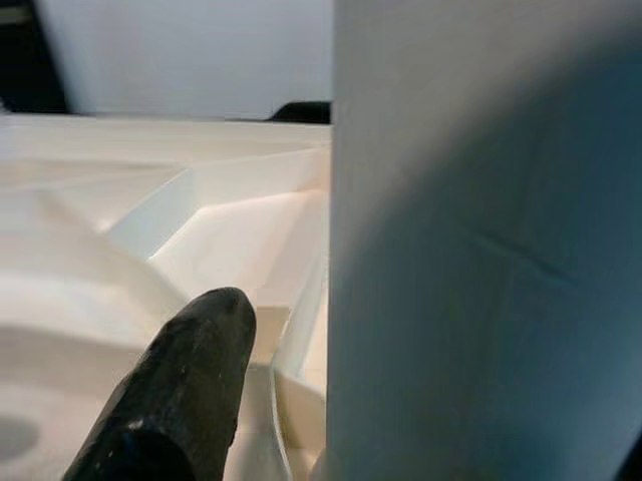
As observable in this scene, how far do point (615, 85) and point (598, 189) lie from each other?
14mm

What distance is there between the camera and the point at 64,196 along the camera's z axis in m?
0.168

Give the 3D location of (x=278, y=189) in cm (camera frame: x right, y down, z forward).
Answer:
(-2.2, -2.3, 20.3)

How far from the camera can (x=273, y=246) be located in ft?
0.527

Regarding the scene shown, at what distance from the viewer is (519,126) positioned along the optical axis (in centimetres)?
6.2

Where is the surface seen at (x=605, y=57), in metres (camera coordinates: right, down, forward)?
(0.038, -0.024, 0.055)

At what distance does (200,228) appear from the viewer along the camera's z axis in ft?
0.554

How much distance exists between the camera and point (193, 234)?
0.165 m

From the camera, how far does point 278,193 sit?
0.662ft

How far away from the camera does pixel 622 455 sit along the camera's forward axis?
0.055 metres

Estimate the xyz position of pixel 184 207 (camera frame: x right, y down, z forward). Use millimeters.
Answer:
(-61, -12, 179)

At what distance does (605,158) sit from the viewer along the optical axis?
5.5 centimetres

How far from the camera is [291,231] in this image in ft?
0.560
